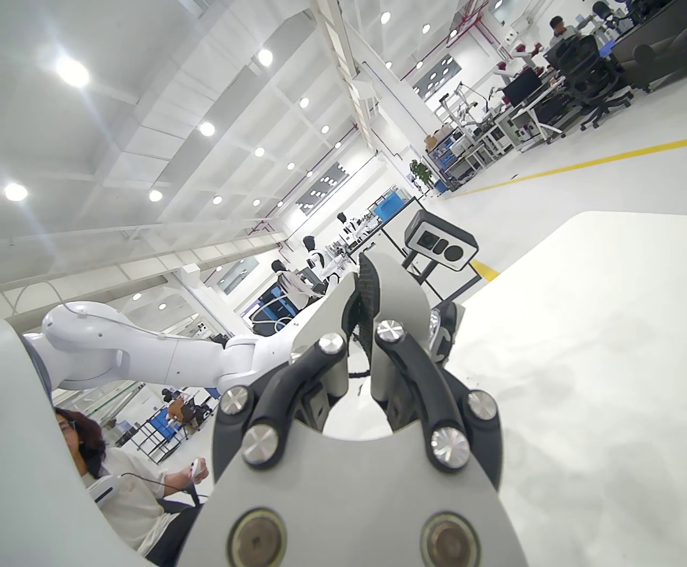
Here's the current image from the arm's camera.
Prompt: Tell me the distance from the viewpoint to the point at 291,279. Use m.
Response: 3.34 metres

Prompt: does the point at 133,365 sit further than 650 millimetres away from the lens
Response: no

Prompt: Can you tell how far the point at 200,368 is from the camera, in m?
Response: 0.48 metres

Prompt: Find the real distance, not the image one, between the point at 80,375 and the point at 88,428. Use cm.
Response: 89 centimetres

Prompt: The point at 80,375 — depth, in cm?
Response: 39 centimetres

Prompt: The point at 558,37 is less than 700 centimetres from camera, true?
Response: yes

